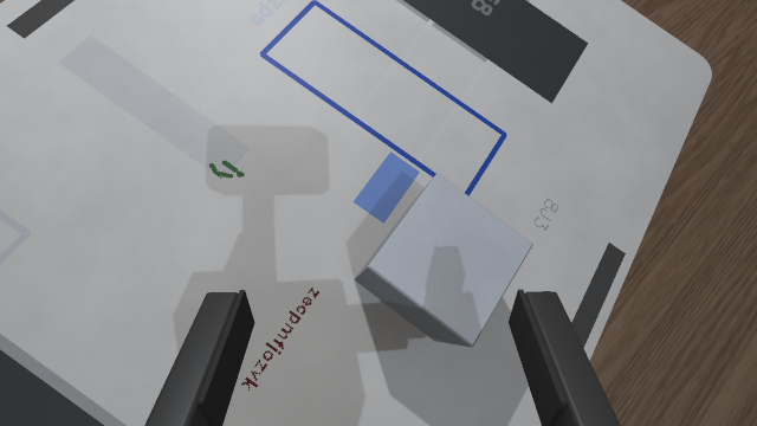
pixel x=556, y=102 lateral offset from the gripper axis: Right by 11.1 cm
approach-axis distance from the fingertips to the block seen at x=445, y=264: 4.3 cm
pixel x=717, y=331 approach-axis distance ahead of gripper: 7.1 cm
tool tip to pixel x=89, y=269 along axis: 5.9 cm
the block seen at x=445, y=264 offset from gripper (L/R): Right by 2.5 cm
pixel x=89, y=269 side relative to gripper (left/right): Left
